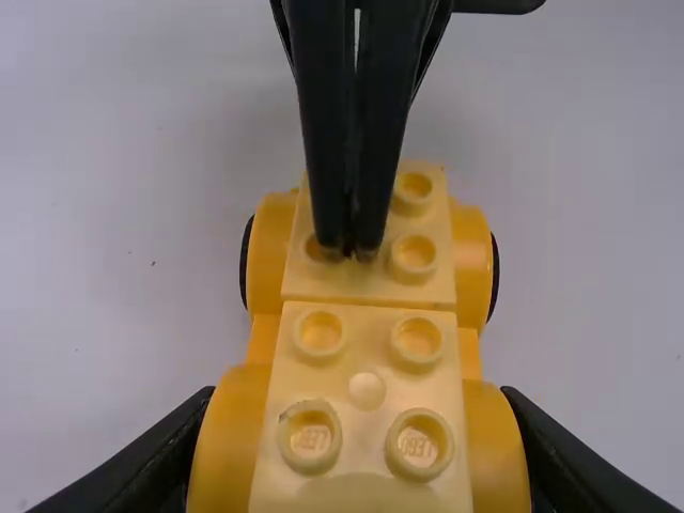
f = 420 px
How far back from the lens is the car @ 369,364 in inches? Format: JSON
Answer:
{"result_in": 2.7}
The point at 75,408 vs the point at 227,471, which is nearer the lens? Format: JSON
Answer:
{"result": "point at 227,471"}
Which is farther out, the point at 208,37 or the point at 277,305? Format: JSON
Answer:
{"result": "point at 208,37"}
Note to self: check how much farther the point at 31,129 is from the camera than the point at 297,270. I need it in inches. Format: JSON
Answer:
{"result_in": 3.1}
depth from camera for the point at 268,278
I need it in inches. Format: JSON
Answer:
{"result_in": 3.7}
